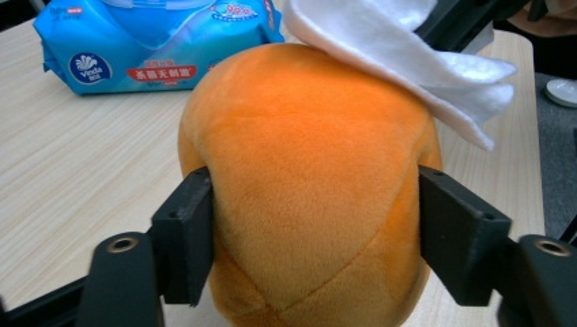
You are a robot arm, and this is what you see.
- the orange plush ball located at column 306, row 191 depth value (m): 0.07
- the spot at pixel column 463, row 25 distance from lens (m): 0.09
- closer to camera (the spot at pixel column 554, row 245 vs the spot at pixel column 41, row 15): spot at pixel column 554, row 245
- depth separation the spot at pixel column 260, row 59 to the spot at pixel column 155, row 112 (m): 0.18
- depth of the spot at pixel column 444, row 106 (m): 0.10
